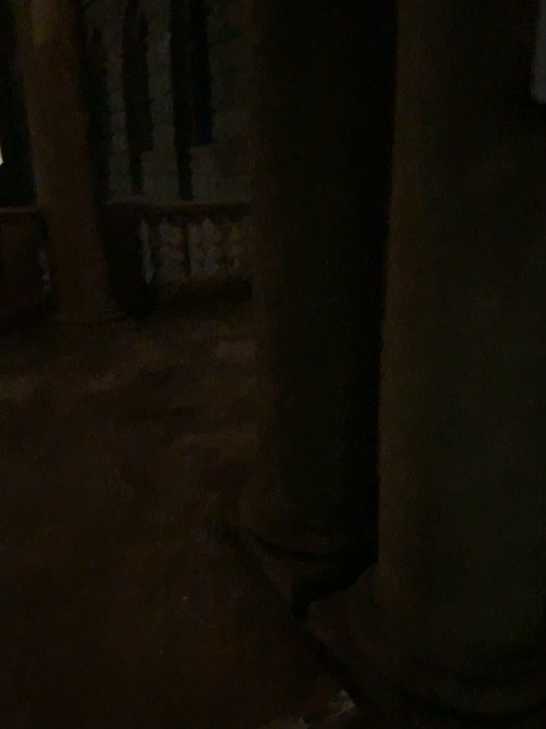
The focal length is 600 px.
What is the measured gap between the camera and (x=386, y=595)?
1487 millimetres

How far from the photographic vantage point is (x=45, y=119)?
4.51 meters

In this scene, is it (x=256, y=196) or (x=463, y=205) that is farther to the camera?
(x=256, y=196)

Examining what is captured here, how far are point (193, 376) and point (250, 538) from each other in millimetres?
2148

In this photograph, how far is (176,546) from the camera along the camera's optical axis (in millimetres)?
2197

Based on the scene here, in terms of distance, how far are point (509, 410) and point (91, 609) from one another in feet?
4.67

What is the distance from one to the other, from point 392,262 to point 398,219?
0.09 m

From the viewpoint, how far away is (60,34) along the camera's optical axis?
4.41 metres

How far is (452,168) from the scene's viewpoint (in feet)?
3.66

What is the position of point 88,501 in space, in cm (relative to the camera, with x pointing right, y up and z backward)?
(-77, -61, -253)

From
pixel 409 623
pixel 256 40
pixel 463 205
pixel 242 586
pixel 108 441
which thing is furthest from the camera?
pixel 108 441

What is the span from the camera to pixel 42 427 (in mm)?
3314

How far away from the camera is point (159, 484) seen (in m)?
2.66

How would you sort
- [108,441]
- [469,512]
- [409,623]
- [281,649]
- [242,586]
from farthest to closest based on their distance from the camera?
[108,441], [242,586], [281,649], [409,623], [469,512]

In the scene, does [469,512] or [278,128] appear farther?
[278,128]

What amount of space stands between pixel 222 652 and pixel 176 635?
0.16 m

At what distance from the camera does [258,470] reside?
6.64 feet

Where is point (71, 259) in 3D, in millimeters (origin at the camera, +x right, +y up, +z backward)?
(-1612, 781, -4836)

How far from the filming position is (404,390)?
130 centimetres

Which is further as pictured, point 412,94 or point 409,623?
point 409,623

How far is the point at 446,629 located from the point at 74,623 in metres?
1.11

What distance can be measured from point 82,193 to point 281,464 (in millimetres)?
3590

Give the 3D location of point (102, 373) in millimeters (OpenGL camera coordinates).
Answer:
(-1186, -116, -4215)
